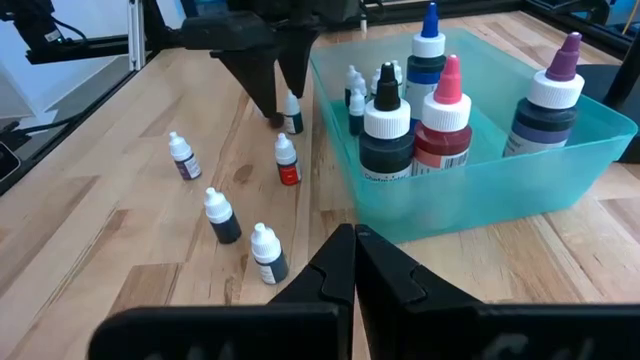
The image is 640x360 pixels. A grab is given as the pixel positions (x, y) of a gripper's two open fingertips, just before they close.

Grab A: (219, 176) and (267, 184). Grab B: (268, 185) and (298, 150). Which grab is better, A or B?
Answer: B

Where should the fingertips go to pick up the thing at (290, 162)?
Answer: [[267, 172], [310, 163]]

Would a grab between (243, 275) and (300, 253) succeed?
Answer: Yes

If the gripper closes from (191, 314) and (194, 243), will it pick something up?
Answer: No

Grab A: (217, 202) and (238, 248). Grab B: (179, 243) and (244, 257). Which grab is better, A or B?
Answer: A

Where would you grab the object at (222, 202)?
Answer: [[200, 236], [251, 214]]

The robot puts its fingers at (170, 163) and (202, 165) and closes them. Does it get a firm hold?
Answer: Yes

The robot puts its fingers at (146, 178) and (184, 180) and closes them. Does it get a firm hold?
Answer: No

